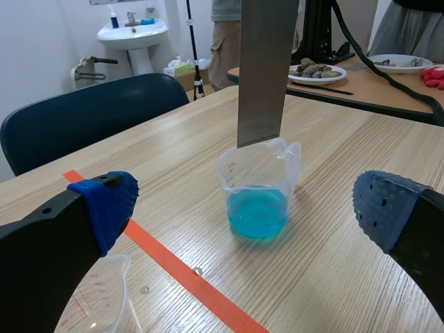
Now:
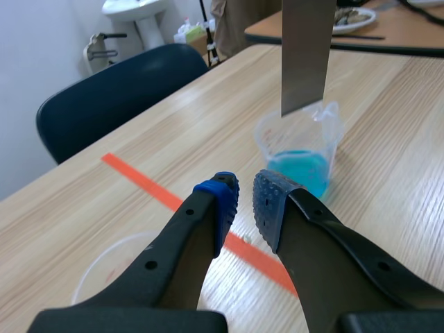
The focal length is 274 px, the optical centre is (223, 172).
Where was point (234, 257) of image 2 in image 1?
[182, 289]
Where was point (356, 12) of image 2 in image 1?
[329, 68]
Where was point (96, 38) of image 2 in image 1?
[86, 61]
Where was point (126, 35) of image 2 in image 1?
[117, 62]
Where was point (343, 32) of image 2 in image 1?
[316, 84]
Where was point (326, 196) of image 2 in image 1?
[283, 234]
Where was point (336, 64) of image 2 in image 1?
[307, 111]
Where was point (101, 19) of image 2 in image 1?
[95, 44]
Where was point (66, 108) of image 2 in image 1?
[37, 120]
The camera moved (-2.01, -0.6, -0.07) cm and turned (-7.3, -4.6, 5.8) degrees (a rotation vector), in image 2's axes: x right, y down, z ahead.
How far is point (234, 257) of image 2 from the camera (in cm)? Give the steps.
Same point in image 1: (182, 289)
Lens distortion: small
Without the rotation = (182, 289) rotated by (7.3, 4.6, -5.8) degrees = (215, 251)
Disparity in x = 215 - 234 = -19 px
Pixels from centre = 215 - 223 = -8 px
Depth = (focal length · move right - pixels from centre · move ahead) / disparity = (274 · (-2.01) - (-8) · (-0.07)) / (-19) = (-550.74 - 0.56) / (-19) = -551.3 / (-19) = 29.0 cm
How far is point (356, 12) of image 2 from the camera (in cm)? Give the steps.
Same point in image 1: (329, 68)
Lens distortion: small
Without the rotation = (329, 68) rotated by (7.3, 4.6, -5.8) degrees = (349, 8)
Disparity in x = 349 - 356 = -7 px, too small to triangulate
Depth by eye ≈ 70.9 cm
